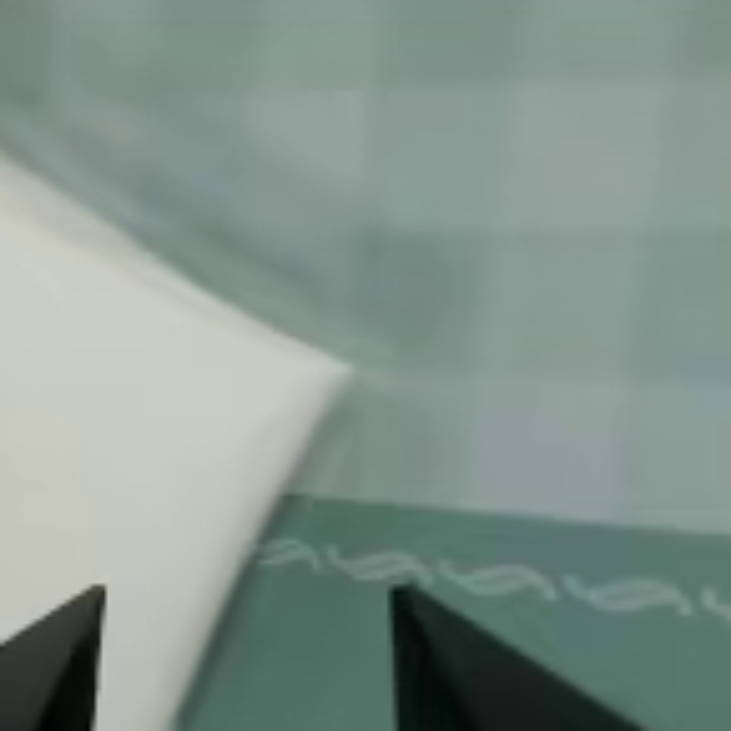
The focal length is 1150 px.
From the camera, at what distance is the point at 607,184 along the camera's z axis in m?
0.304

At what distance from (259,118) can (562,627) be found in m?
0.171

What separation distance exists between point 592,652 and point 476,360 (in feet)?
0.279

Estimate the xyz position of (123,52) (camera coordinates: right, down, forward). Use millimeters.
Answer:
(-77, -100, 366)

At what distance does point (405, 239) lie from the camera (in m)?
0.328

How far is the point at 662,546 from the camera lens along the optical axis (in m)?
0.307

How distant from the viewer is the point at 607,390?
1.010 ft

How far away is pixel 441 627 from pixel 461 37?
0.194m

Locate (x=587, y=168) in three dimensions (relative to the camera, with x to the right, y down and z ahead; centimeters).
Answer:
(5.6, -5.0, 30.6)

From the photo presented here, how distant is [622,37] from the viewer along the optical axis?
30.3cm

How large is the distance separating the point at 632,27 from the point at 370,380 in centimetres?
11.6

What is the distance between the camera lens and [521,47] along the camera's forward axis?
0.313m

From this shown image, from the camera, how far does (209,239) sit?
35.8cm

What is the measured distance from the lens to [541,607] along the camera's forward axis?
32.4 centimetres

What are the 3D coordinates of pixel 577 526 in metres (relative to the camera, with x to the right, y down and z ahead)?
(0.056, 0.043, 0.317)

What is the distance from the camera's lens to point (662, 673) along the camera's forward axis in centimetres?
31.2

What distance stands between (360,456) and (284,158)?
9.1 cm

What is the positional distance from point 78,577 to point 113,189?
13.1cm
